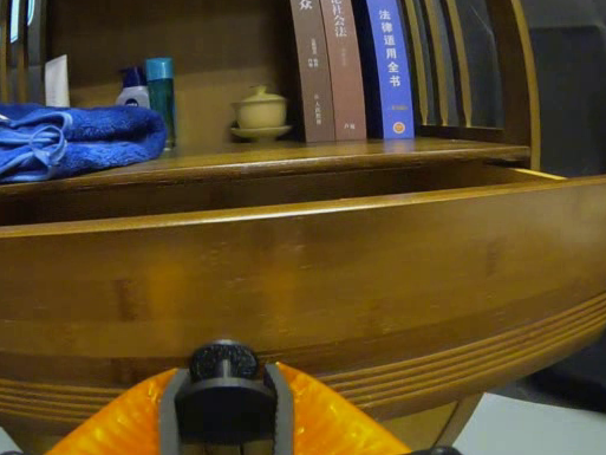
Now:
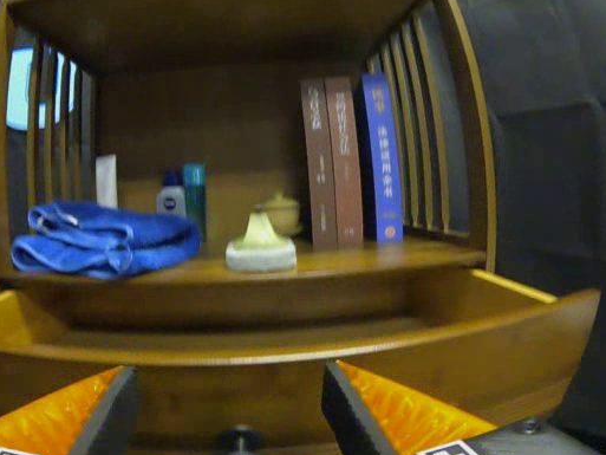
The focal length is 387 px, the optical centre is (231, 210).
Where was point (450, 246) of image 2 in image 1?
[475, 142]
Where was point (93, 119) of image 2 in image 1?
[44, 27]
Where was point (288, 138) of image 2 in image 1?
[272, 33]
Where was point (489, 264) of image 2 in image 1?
[533, 160]
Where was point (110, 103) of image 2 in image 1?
[64, 8]
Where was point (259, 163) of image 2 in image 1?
[238, 61]
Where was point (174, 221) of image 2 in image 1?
[130, 111]
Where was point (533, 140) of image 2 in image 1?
[537, 59]
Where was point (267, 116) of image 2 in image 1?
[247, 11]
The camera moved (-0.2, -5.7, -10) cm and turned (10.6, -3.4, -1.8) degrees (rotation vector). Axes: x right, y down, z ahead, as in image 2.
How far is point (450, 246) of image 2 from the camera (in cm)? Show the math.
In image 1: (475, 142)
Lens distortion: too large to triangulate
Estimated depth ≈ 40.5 cm
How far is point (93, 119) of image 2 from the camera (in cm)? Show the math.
In image 1: (44, 27)
Lens distortion: too large to triangulate
Estimated depth ≈ 67.9 cm
